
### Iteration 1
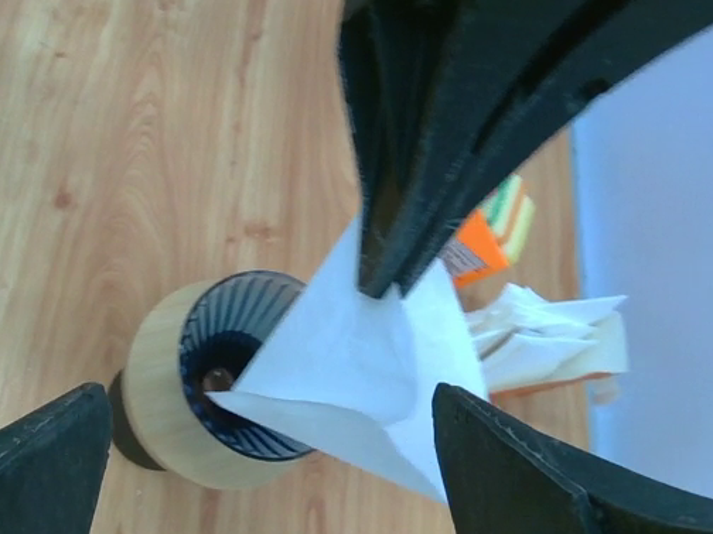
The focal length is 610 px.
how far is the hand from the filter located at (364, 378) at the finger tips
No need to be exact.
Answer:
0.05 meters

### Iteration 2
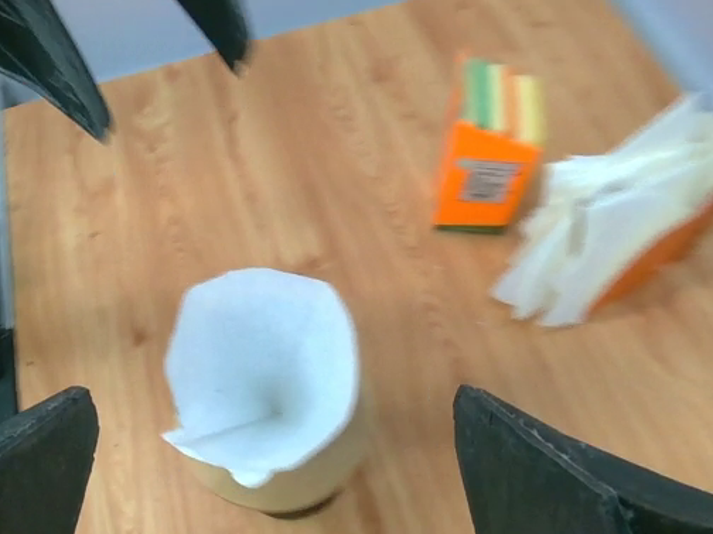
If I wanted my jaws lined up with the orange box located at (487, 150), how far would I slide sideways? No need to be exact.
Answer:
right: 0.17 meters
